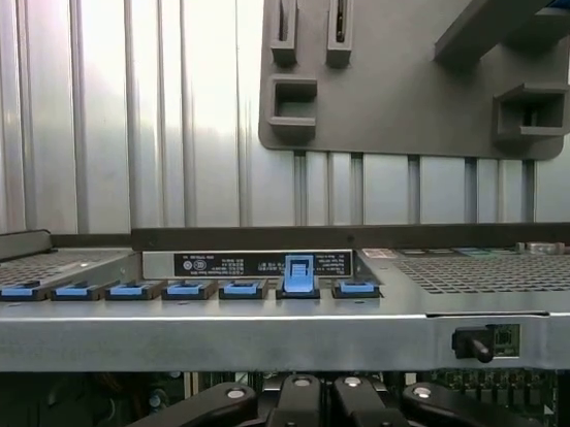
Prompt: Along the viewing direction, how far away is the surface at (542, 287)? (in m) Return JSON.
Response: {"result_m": 0.148}

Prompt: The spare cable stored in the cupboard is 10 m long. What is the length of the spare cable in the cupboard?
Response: 10 m

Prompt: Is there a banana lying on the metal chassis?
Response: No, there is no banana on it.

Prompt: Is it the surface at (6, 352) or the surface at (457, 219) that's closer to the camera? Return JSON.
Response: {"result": "surface at (6, 352)"}

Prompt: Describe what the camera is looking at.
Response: A metal chassis with a row of blue-topped black parts along its front runs across the view, with perforated metal on both sides. Behind it are a ribbed silvery surface and a grey panel with slots and box-shaped holders. Dark gripper parts show at the bottom edge.

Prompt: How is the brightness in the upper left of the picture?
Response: Very bright, with strong glare

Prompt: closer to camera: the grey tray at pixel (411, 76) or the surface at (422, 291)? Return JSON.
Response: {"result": "surface at (422, 291)"}

